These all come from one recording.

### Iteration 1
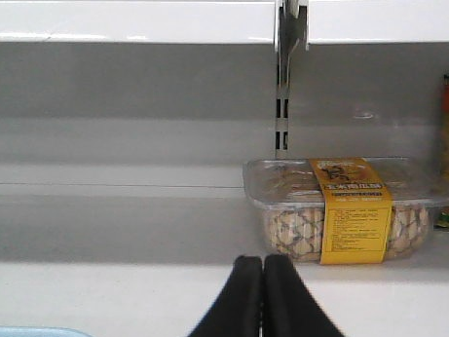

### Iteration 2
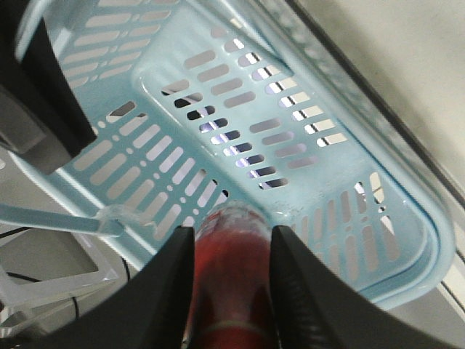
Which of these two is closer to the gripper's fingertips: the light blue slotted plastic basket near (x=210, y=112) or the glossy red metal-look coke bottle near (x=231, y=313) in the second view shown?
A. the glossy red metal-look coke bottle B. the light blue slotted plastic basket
A

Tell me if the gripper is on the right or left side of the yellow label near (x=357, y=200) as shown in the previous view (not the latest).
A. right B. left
B

